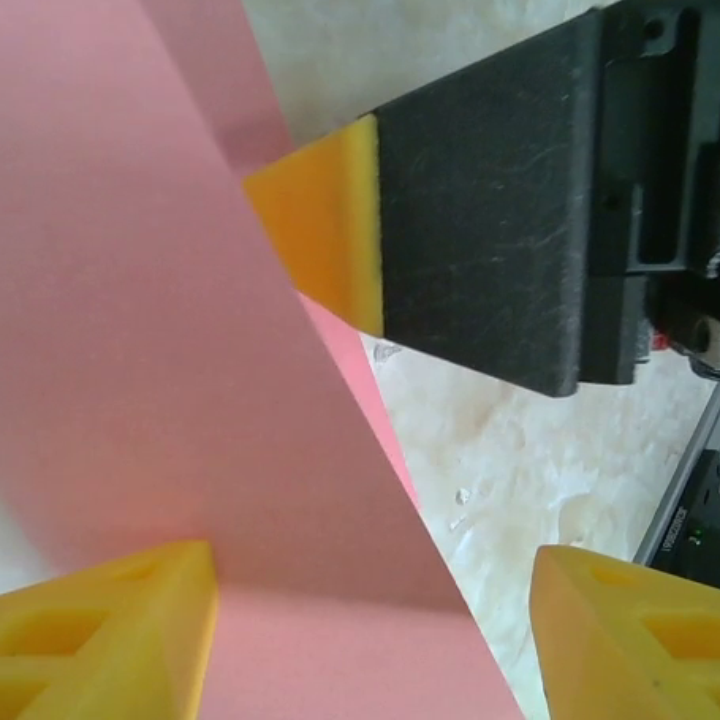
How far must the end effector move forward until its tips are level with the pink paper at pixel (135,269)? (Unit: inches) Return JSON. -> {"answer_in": 0.4}
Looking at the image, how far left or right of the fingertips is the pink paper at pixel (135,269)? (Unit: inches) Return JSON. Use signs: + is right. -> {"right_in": -1.3}
